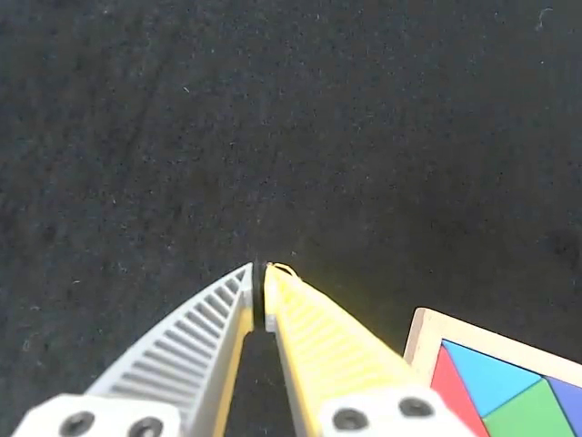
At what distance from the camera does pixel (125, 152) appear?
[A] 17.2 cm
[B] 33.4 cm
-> A
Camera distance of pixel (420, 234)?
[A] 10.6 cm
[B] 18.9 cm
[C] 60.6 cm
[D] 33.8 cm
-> B
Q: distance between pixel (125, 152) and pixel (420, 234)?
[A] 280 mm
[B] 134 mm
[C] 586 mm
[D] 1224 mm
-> B
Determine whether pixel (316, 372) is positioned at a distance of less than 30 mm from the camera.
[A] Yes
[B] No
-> B
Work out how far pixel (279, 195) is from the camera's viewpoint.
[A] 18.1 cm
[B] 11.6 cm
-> A
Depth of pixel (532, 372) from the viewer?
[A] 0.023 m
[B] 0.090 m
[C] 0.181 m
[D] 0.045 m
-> C
